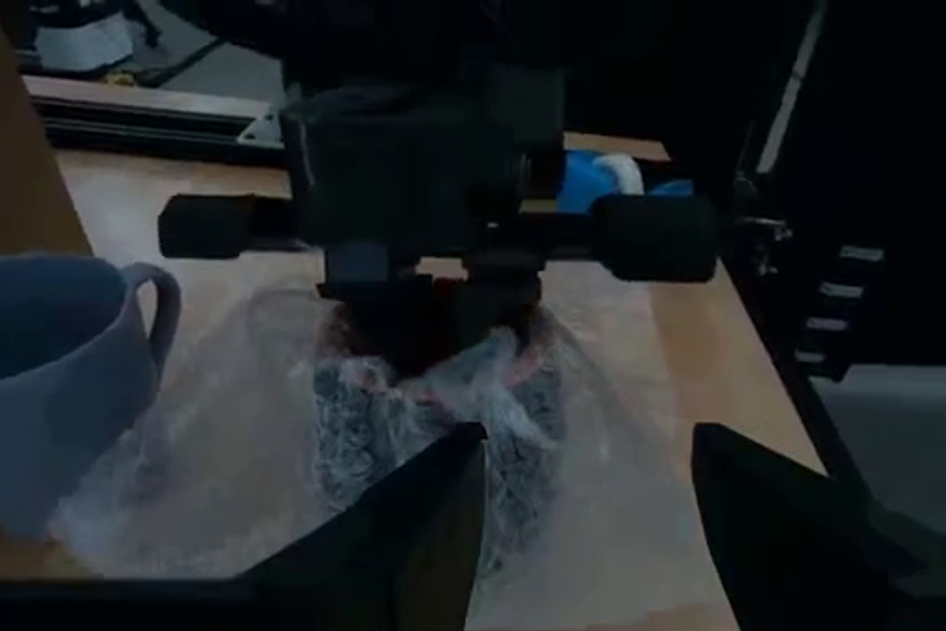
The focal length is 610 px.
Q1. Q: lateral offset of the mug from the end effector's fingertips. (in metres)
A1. left 0.196m

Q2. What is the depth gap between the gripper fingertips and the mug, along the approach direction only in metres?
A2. 0.097m

